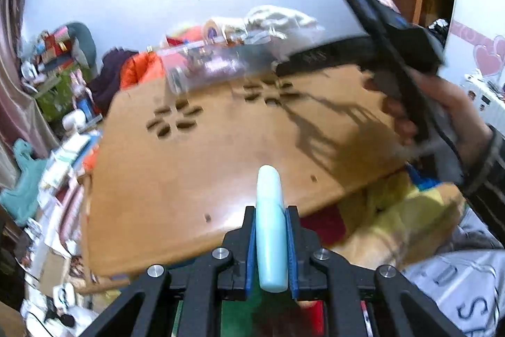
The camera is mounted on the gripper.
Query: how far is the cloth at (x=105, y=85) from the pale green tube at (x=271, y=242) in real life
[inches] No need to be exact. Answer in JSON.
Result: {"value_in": 43}
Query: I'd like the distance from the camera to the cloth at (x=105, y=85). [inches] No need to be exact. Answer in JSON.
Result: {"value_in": 29}
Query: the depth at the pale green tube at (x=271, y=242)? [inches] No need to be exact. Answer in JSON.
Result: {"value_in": 4}
